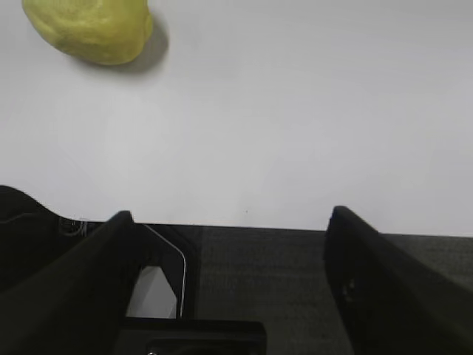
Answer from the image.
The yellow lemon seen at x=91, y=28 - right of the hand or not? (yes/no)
No
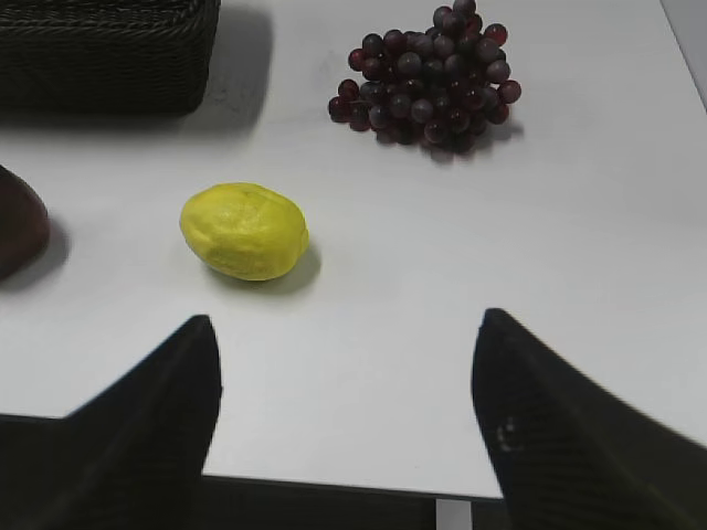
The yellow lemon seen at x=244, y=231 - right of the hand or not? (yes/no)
No
